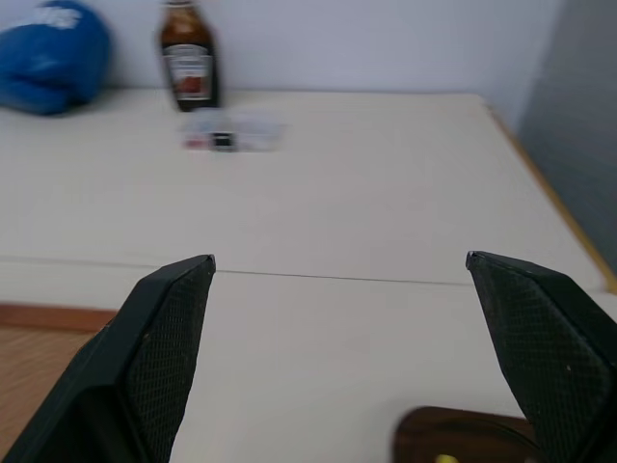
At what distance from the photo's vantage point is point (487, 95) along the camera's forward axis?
593mm

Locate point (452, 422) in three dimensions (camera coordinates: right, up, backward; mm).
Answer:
(75, -96, -191)

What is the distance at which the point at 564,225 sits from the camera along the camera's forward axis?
0.339 m

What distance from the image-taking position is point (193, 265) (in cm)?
9.1

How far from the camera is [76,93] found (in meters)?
0.530

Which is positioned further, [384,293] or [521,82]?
[521,82]

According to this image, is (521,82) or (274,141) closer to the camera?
(274,141)

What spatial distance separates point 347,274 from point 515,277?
0.219 meters

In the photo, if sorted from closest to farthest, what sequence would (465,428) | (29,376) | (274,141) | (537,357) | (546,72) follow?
(537,357), (465,428), (29,376), (274,141), (546,72)

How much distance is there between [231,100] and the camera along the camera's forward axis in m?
0.566

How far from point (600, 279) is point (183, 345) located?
0.327 metres

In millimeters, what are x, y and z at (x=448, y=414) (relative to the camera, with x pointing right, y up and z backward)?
(74, -93, -194)

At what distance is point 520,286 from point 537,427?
0.027m

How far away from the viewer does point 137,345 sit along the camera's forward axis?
61mm

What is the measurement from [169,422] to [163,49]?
524 millimetres

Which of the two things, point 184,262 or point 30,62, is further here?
point 30,62

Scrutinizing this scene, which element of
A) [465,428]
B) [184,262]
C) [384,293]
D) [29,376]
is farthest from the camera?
[384,293]

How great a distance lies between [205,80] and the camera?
51.0 centimetres

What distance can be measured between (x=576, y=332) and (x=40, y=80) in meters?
0.635

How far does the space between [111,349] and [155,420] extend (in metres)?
0.015

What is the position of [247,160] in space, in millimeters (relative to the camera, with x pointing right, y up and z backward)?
(-65, 83, -433)

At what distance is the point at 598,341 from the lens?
0.060 metres

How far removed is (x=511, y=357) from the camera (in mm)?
82
